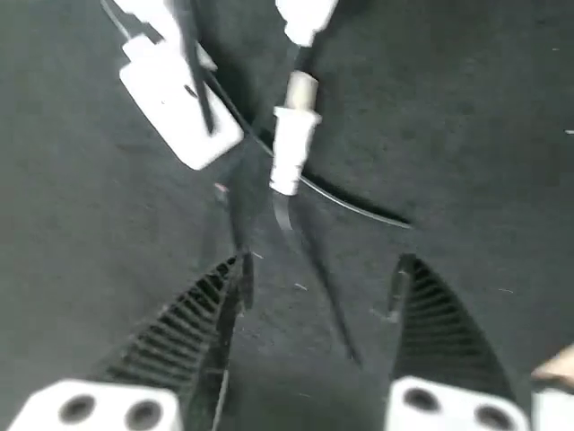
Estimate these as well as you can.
How far away does the white cylindrical connector at (292, 144) sit from the point where this was shot, in cm?
The camera is separated from the white cylindrical connector at (292, 144) by 18.9 cm.
What's the camera's distance to the plug at (174, 103), in cm?
The plug at (174, 103) sits 18.1 cm from the camera.
I need to know which of the spot at (336, 243) and the spot at (309, 31) is farther from the camera.
In terms of distance to the camera, between the spot at (336, 243) and the spot at (309, 31) the larger belongs to the spot at (336, 243).
What's the distance to the spot at (305, 245) from the camera position, in cm?
The range from the camera to the spot at (305, 245) is 21.9 cm.
Give me the depth of the spot at (160, 232). I need it in cm.
The distance between the lens and the spot at (160, 232) is 23.3 cm.
